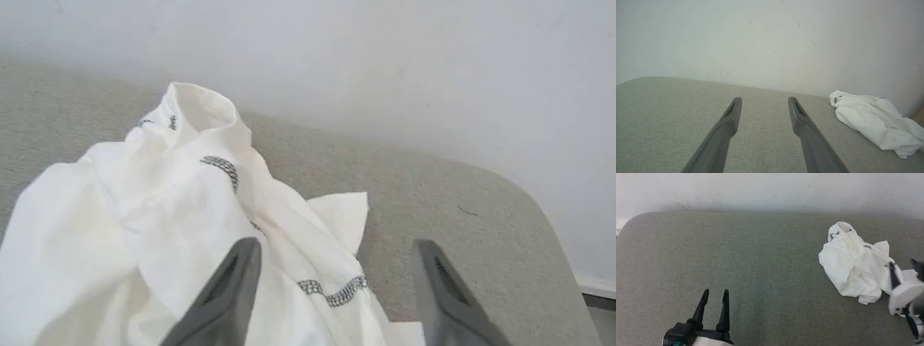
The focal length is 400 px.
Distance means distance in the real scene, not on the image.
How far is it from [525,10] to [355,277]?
35.2cm

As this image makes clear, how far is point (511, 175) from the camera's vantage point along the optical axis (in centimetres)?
55.4

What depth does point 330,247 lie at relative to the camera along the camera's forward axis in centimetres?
21.9

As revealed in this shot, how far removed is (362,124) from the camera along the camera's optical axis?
0.53 meters

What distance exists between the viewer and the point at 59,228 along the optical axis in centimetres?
19.5

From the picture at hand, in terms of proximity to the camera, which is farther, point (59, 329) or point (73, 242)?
point (73, 242)

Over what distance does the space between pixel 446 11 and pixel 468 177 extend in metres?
0.17

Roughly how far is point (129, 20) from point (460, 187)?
40.4cm

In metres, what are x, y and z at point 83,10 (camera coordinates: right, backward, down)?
(-0.251, -0.470, -0.181)

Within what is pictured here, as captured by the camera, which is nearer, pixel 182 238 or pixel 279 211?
pixel 182 238

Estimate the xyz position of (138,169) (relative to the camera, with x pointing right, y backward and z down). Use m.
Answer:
(-0.084, -0.204, -0.001)

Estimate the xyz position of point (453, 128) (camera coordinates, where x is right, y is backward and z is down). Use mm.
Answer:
(187, -513, -58)

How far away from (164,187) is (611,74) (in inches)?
19.27

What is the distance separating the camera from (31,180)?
0.896 ft

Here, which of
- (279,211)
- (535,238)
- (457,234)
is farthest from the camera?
(535,238)

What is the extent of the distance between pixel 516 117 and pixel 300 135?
28.7 centimetres

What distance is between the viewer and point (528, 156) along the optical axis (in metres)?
0.53

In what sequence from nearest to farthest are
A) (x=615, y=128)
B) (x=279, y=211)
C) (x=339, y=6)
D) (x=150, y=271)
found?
(x=150, y=271) < (x=279, y=211) < (x=339, y=6) < (x=615, y=128)

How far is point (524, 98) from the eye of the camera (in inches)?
18.46

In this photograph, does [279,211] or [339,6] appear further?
[339,6]

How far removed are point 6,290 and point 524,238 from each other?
38.4 cm

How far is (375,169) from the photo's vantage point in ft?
1.23

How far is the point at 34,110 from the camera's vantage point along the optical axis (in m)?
0.33
